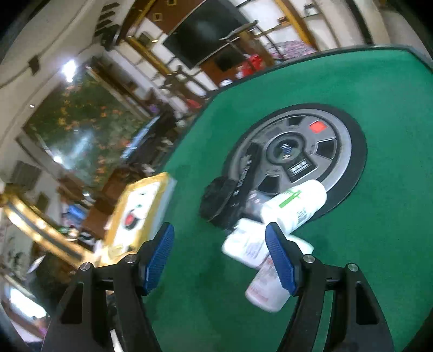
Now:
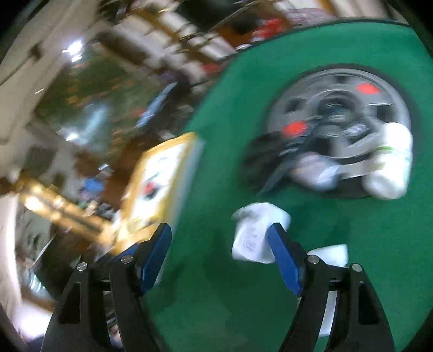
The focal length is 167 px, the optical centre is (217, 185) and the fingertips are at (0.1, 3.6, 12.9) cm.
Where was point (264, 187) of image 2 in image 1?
[223, 220]
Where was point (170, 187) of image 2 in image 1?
[147, 220]
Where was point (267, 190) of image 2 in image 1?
[225, 223]
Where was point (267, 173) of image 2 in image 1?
[224, 209]
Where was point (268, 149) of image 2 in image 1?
[223, 189]
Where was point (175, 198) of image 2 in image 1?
[151, 229]
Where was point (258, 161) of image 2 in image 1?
[216, 199]
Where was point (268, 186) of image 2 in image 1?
[226, 219]
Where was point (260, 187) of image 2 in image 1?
[219, 220]
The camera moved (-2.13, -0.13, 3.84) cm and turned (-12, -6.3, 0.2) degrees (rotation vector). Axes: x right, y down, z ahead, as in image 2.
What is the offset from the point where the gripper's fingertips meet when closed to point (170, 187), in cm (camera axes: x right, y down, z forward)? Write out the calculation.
In image 1: (147, 220)
Lens distortion: small
Corrected for the turn = (147, 220) rotated by (12, 6.3, -0.2) degrees = (169, 184)
Shift in y = 184 − 187 = -3 px, too small to triangulate
Estimated depth ≈ 28.5 cm
Right of the camera ≈ -8.3 cm
Down from the camera ≈ 0.4 cm
Offset = (right, down, depth) − fingertips = (-8.3, 0.4, 28.5) − (0.1, 3.6, 12.9) = (-8.4, -3.2, 15.6) cm
Between the fingers? no
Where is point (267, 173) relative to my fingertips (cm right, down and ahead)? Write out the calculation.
In image 1: (224, 209)
Lens distortion: too large to triangulate
Estimated depth ≈ 16.1 cm
Right of the camera = (x − centre x) × depth / focal length = (267 − 217) × 16.1 / 167 = 4.8 cm
Down from the camera = (y − centre y) × depth / focal length = (173 − 185) × 16.1 / 167 = -1.2 cm
Offset = (right, down, depth) − fingertips = (4.8, -1.2, 16.1) − (0.1, 3.6, 12.9) = (4.7, -4.8, 3.2) cm
Between the fingers? no
